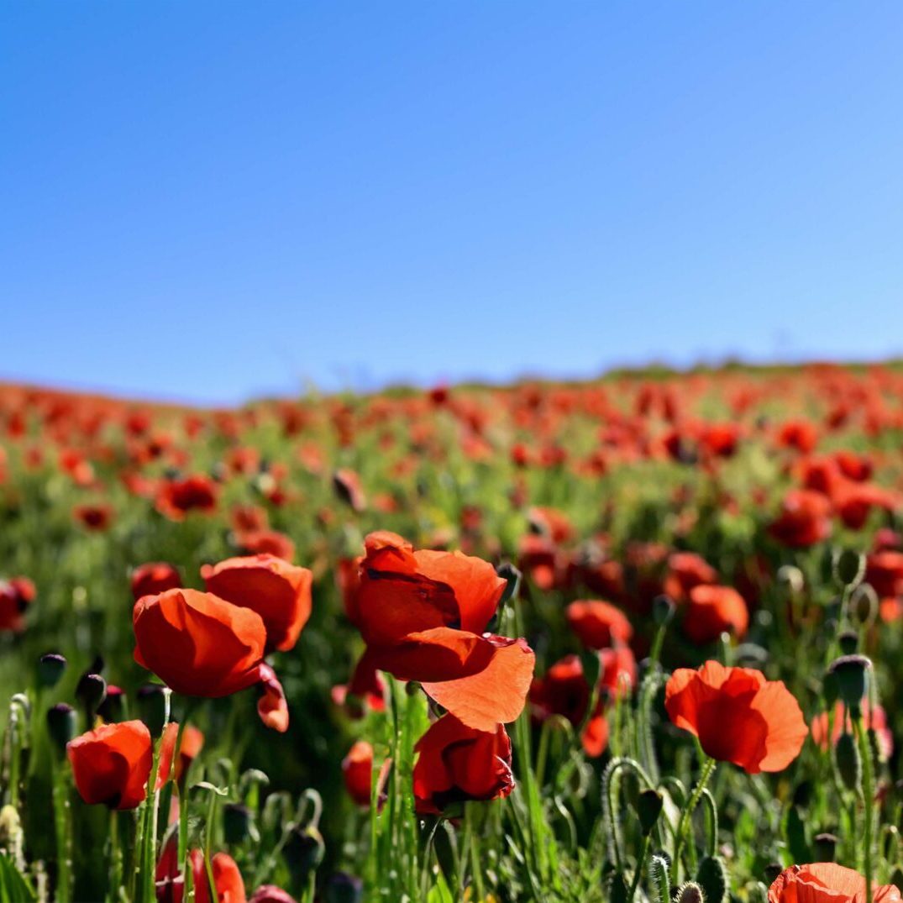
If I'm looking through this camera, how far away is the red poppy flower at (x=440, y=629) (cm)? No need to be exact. 53
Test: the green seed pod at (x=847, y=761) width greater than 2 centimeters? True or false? false
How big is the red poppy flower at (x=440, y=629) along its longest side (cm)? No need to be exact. 8
